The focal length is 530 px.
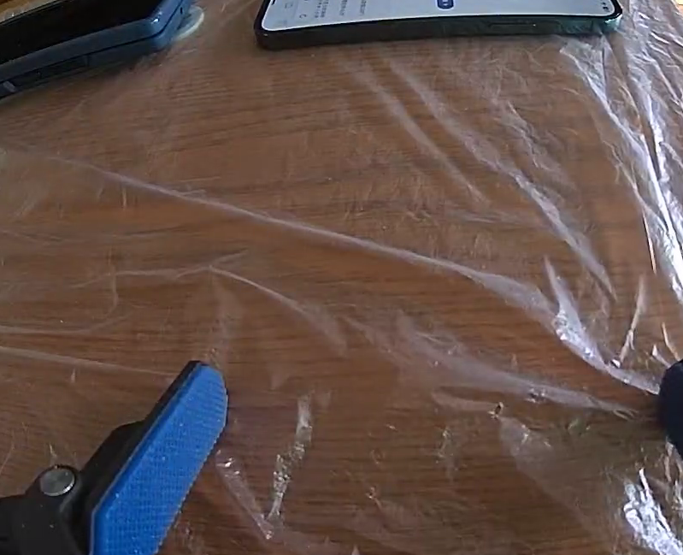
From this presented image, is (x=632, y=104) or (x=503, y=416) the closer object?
(x=503, y=416)

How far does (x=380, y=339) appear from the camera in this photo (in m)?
0.122

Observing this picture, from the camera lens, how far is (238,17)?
0.203m

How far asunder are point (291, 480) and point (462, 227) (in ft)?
0.247

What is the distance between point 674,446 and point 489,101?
0.115m

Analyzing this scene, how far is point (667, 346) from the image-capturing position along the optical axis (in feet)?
0.347

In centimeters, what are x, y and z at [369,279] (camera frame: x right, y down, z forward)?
(0.7, 0.0, 13.0)

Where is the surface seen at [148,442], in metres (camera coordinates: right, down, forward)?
(-0.036, 0.030, 0.089)

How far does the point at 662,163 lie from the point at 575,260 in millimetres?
47

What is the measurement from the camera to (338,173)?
0.489 ft

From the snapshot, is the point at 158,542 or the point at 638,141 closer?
the point at 158,542

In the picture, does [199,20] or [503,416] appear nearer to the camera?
[503,416]

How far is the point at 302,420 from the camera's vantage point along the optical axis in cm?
11.6

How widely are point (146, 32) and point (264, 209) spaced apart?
103 mm

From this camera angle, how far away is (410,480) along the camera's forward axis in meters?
0.104

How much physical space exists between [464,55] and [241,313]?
0.115m

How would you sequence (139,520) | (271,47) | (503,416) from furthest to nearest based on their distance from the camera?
(271,47), (503,416), (139,520)

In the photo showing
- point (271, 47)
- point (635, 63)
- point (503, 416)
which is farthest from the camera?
point (271, 47)

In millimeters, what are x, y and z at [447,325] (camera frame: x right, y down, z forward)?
(24, 11, 120)

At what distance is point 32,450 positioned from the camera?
12.2 cm

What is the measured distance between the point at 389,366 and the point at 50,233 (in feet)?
0.401

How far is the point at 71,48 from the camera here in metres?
0.191

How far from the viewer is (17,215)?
0.548 ft
